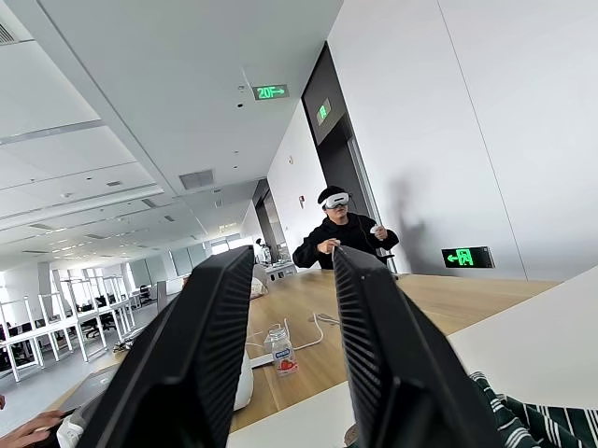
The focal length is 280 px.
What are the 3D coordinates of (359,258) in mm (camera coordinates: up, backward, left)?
(-5, -79, -16)

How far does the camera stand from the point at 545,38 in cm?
85.5

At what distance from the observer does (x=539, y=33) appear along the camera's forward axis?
865 mm

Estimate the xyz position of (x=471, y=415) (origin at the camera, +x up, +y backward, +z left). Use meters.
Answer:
(-0.029, -0.046, -0.028)

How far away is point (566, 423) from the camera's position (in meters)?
0.234

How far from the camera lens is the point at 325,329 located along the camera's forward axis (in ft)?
2.426

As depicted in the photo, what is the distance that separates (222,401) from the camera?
6.8 cm

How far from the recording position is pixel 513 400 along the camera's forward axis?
0.912 ft

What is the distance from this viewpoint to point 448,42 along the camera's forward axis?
114.4 cm

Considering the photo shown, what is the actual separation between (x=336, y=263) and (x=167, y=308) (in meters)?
0.051

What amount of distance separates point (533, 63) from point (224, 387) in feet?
4.221

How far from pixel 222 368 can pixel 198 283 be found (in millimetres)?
21

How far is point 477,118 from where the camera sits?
44.14 inches

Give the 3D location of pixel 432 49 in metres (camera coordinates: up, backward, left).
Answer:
(0.815, -1.216, -0.562)

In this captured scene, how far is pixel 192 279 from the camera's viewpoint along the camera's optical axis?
0.070 m

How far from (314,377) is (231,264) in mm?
508

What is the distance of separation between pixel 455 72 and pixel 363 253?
140.1 centimetres

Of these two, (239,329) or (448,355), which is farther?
(239,329)
